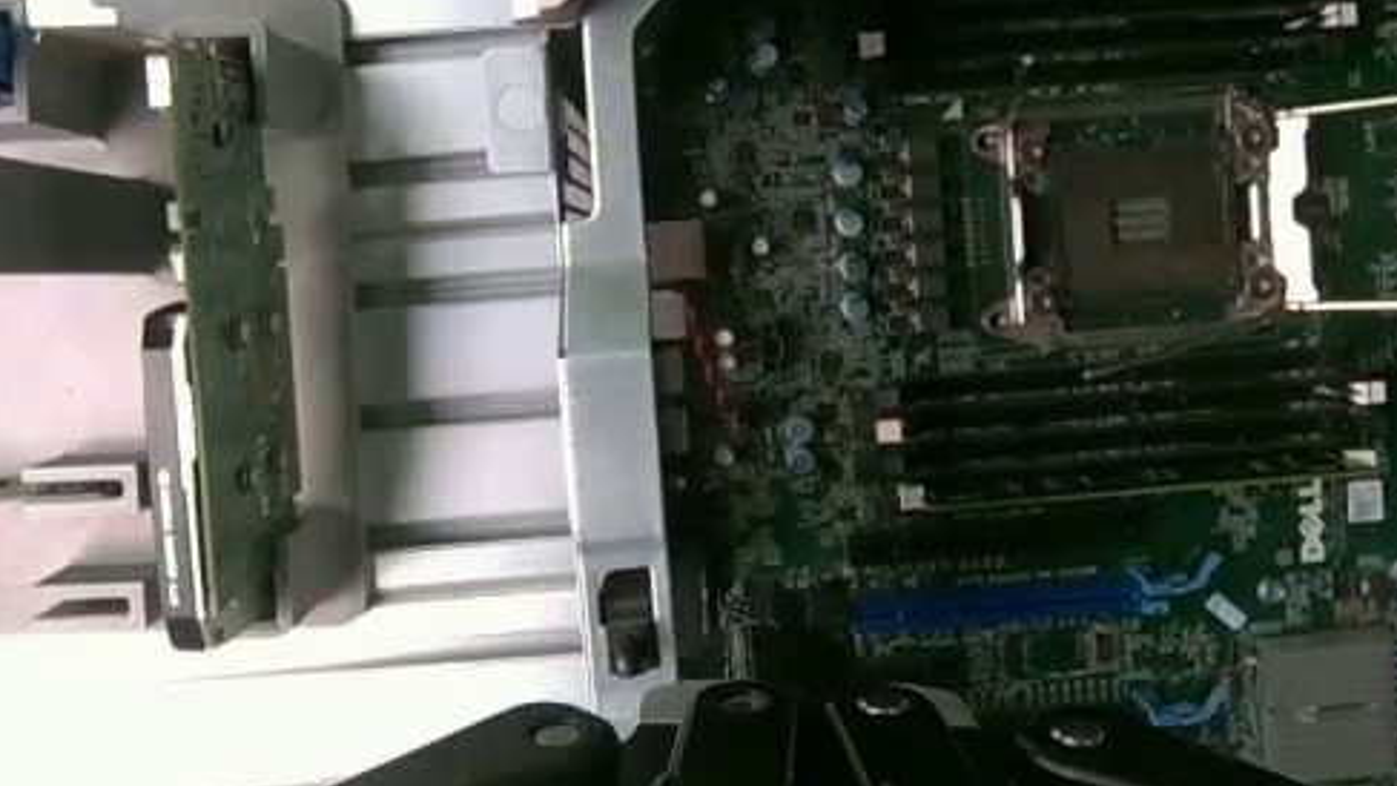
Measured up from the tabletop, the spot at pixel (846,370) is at 16 mm.
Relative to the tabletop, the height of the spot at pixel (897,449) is 31 mm.
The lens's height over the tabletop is 369 mm.
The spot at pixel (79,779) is 0 mm above the tabletop.
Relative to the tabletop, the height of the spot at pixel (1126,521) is 18 mm.
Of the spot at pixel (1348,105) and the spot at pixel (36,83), the spot at pixel (36,83) is higher.
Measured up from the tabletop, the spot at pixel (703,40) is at 17 mm.
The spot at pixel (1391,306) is 17 mm above the tabletop.
